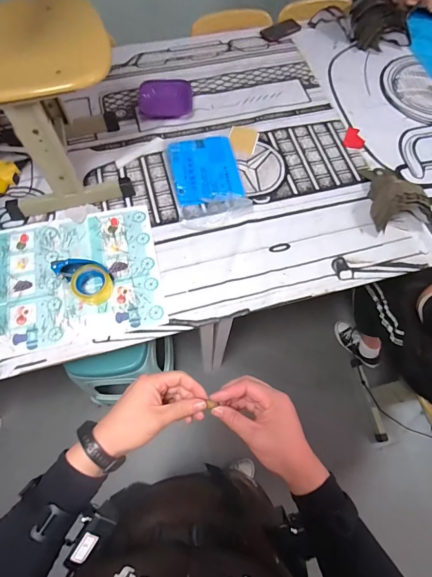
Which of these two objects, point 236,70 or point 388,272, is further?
point 236,70

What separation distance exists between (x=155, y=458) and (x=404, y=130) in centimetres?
161.1

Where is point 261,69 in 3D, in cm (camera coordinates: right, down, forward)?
(18.4, -89.4, 138.8)

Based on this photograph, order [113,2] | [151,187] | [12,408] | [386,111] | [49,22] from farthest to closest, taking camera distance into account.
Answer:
[113,2] > [12,408] > [386,111] > [151,187] > [49,22]

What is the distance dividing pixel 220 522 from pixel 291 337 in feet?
4.010

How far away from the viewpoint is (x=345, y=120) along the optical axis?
1257 mm

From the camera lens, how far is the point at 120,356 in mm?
1164

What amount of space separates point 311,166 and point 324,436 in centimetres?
124.5

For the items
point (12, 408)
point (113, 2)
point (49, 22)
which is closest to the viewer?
point (49, 22)

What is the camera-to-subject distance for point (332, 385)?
167.2 cm

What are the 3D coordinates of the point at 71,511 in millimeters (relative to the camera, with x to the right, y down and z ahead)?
(-168, 259, 394)

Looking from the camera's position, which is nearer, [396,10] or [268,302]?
[268,302]

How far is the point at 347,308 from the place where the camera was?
5.646 feet

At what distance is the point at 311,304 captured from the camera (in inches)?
63.85

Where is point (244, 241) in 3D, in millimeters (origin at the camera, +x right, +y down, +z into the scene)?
(86, -142, 1024)

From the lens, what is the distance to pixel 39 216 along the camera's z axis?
1.105 metres

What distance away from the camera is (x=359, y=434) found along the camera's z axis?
5.185 ft

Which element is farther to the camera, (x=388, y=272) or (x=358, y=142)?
(x=358, y=142)

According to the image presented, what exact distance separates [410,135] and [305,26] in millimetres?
737

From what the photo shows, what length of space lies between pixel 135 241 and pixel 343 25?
1348mm

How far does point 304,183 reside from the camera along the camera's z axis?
113.3cm

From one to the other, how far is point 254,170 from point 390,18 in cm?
95.4

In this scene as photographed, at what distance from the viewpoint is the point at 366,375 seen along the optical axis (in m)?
1.609
